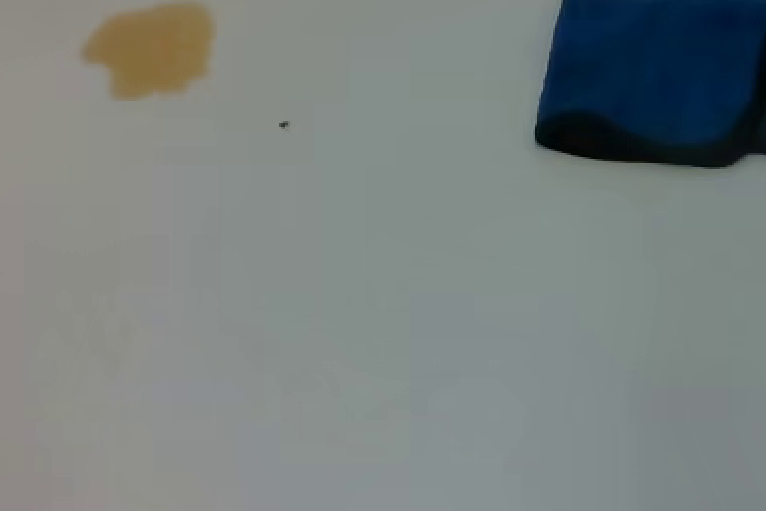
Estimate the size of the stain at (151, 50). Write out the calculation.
Physical size ~ 6.1 cm
Edge pixels: (88, 61), (211, 41)
Size in the image = sqrt((211 - 88)**2 + (61 - 41)**2) = 125 px
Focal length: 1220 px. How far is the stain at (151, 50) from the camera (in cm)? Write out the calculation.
Distance from the camera = focal length * physical size / size in the image = 1220 * 6.1 / 125 = 59.5 cm
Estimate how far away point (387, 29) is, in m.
0.631
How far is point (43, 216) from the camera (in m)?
0.569
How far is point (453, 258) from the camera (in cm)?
55.8
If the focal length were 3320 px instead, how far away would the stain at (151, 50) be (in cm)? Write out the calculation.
Distance from the camera = focal length * physical size / size in the image = 3320 * 6.1 / 125 = 162.0 cm
